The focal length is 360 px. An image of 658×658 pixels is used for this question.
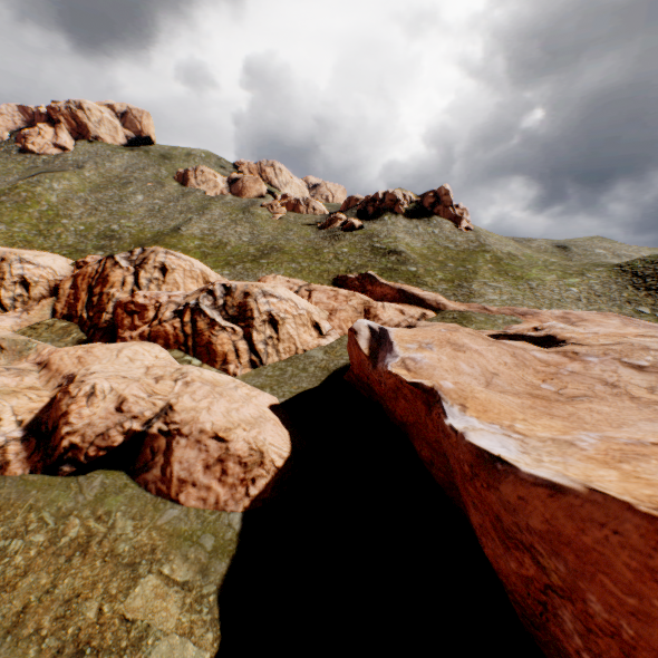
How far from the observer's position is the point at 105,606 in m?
13.2

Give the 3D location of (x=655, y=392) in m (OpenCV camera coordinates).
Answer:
(14.07, 2.72, 15.25)

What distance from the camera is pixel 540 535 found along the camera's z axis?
8.26 m

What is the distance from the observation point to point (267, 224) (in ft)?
257

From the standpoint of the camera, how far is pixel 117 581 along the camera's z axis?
14.0 meters

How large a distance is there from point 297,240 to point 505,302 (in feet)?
137

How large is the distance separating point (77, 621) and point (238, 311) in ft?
72.7

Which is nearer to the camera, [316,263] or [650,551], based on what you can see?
[650,551]

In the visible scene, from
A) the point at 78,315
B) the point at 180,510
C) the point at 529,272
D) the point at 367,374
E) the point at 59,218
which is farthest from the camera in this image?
the point at 59,218

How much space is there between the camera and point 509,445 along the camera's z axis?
33.0 ft

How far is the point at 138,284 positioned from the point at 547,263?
57.5 metres

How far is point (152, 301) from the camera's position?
3253cm

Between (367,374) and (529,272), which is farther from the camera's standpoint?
(529,272)

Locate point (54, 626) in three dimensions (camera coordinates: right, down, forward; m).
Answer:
(-9.79, 10.59, 12.57)

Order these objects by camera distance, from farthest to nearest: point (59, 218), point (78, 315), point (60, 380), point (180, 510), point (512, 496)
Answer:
1. point (59, 218)
2. point (78, 315)
3. point (60, 380)
4. point (180, 510)
5. point (512, 496)

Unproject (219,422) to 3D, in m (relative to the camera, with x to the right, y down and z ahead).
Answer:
(-6.01, 5.10, 19.48)

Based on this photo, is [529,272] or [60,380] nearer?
[60,380]

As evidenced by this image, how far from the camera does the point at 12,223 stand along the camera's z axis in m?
62.7

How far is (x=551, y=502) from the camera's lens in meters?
8.00

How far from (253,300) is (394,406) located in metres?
17.9

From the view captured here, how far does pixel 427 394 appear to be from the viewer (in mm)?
14085

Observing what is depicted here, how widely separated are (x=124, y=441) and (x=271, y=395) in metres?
9.51

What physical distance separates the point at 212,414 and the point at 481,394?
46.2 feet
